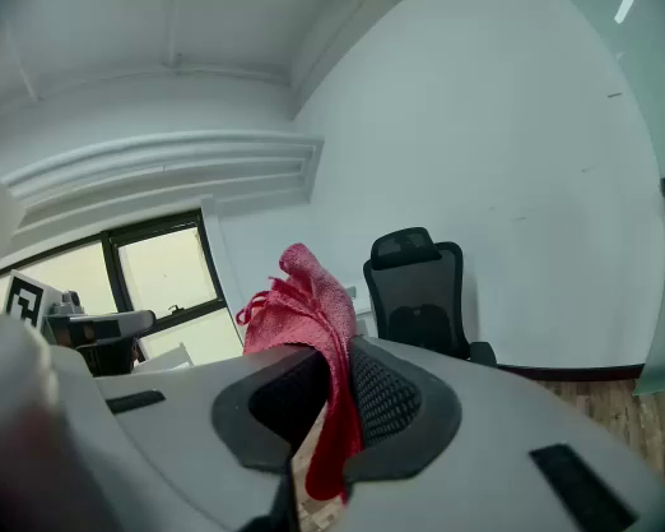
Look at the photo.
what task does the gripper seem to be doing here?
it seems to be picking up or moving a cloth.
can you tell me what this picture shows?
a wide-angle view from a gripper holding a reddish-pink cloth in a white-walled room, with a black office chair and a window behind it.
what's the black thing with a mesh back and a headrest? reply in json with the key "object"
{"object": "office chair"}
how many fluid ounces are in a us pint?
there are 16 fluid ounces in a us pint.
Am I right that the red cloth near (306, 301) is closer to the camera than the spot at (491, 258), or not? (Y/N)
Y
